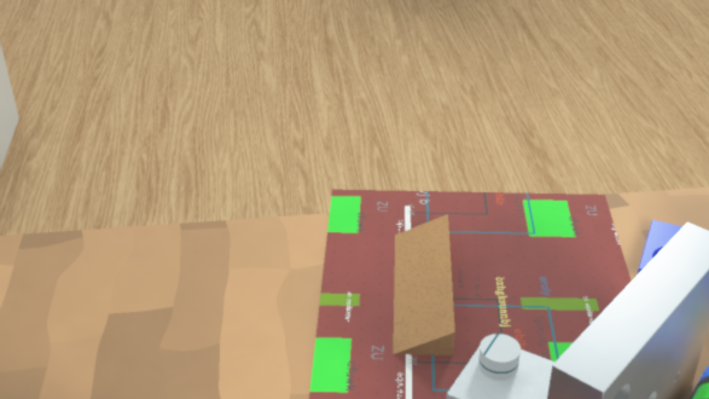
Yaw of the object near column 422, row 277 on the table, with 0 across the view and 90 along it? 87°.
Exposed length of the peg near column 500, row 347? 0.7 inches.
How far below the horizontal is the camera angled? 35°.
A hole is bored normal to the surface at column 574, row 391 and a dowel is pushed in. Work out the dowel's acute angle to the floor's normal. 90°.
